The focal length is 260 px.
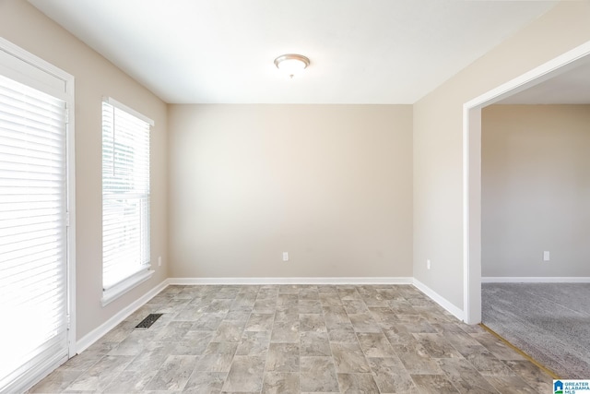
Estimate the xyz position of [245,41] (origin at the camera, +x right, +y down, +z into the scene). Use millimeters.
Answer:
(-422, -1334, 2268)

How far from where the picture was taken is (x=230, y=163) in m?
3.95

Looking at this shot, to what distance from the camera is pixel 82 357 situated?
217cm

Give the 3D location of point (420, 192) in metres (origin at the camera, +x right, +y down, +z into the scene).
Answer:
(1.79, -0.07, 3.78)

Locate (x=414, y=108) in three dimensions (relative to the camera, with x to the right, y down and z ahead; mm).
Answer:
(1790, -1327, 3971)

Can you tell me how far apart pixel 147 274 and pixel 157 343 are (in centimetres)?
117

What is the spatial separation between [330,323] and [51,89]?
3129mm

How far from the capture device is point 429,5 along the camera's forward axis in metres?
1.84

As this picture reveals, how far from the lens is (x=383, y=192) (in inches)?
157

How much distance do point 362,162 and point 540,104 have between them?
9.12 ft

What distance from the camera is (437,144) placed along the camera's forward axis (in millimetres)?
3320

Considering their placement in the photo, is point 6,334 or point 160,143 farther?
point 160,143

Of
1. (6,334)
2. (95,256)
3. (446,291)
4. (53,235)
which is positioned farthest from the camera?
(446,291)

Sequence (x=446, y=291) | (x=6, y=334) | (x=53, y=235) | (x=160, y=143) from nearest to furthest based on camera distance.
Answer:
(x=6, y=334), (x=53, y=235), (x=446, y=291), (x=160, y=143)

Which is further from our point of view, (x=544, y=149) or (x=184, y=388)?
(x=544, y=149)

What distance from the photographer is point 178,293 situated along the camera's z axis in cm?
358

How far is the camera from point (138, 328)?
266 cm

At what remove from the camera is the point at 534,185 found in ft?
13.1

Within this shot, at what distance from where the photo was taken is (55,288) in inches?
79.0

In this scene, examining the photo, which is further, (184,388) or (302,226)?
(302,226)

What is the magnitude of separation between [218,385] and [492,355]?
217 centimetres

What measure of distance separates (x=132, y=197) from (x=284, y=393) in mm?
2587

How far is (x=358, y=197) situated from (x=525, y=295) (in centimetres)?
247
